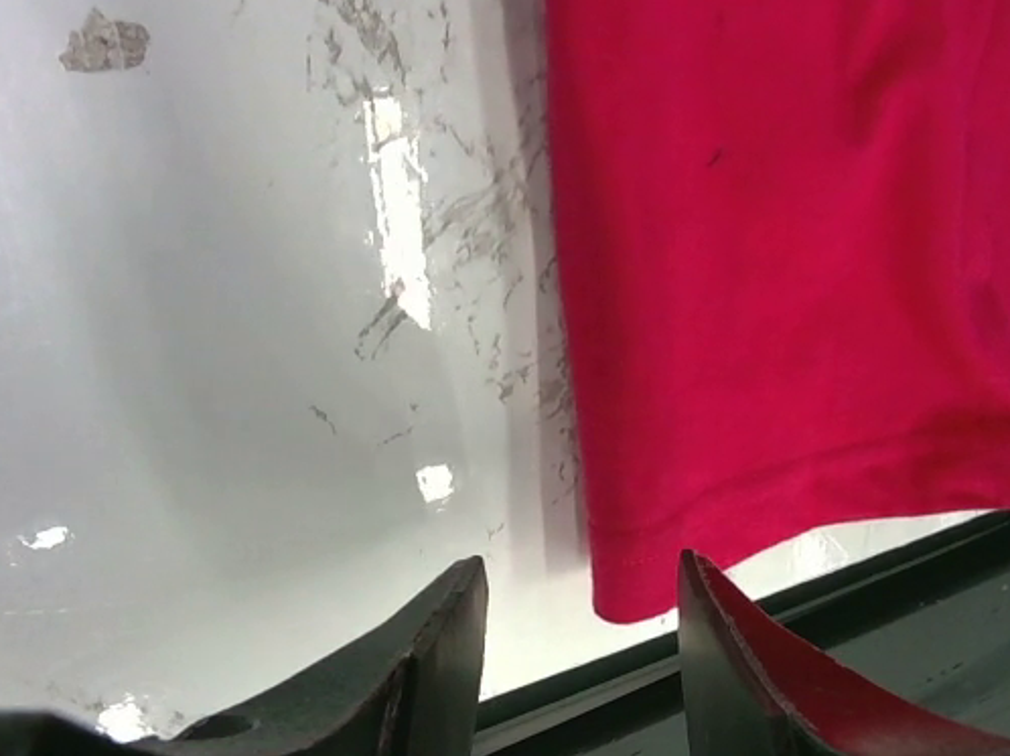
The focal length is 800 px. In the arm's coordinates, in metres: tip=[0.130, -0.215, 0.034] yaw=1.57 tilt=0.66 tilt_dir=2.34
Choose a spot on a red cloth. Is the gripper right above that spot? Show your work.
Red cloth: at (869, 223)
Spot straight below the gripper: (511, 516)
Gap right in the image ≈ 0.085 m
Gap up in the image ≈ 0.056 m
Image right, in the arm's axes = (cos(yaw), sin(yaw)) = (cos(1.57), sin(1.57)) = (0.001, 1.000)
Image up, in the arm's axes = (-sin(yaw), cos(yaw)) = (-1.000, 0.001)
Move = gap right * image right + gap up * image up = 0.085 * (0.001, 1.000) + 0.056 * (-1.000, 0.001) = (-0.056, 0.085) m
Target = tip + move = (0.130, -0.215) + (-0.056, 0.085) = (0.074, -0.130) m
Distance to move = sqrt((-0.056)^2 + 0.085^2) = 0.102 m
Lined up (within 0.02 m)? 0.102 >= 0.02, so no
